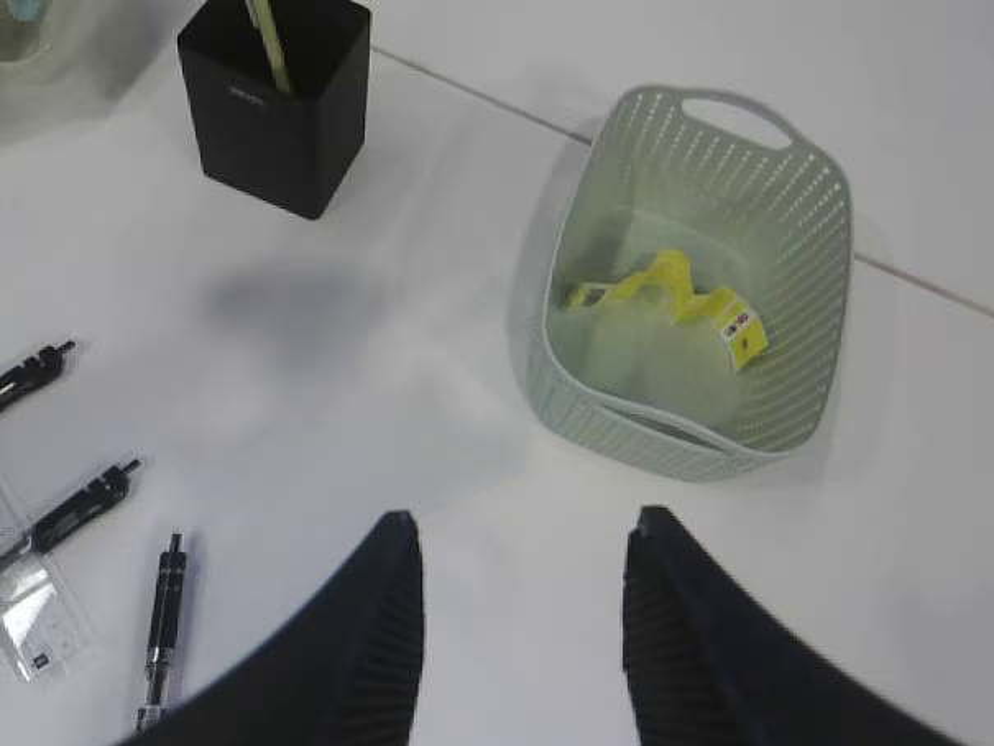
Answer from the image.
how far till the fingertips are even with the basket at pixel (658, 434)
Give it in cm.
23.4 cm
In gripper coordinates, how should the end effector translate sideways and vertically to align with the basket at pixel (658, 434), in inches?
right 2.7 in, down 4.6 in
